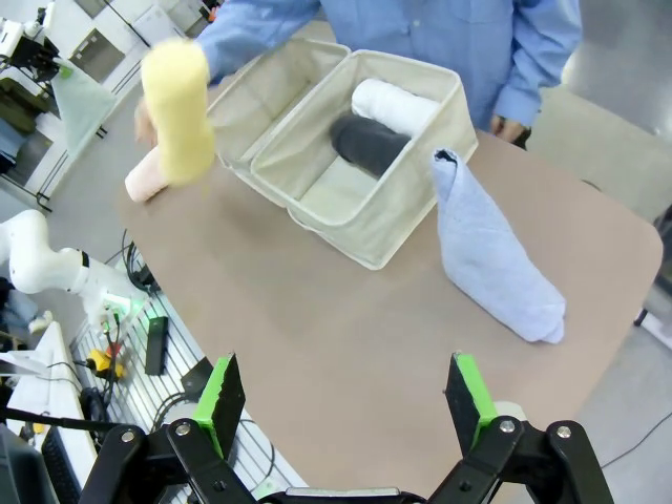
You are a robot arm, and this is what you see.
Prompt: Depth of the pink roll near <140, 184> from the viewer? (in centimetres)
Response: 83.2 centimetres

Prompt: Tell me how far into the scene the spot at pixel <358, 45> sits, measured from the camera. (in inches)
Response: 24.9 inches

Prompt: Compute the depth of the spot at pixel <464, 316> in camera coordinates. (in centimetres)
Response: 48.6 centimetres

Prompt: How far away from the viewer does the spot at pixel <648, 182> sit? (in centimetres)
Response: 122.6 centimetres

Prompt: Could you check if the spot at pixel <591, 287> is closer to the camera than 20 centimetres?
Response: No

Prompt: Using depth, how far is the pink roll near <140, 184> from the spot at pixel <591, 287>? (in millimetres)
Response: 938 millimetres

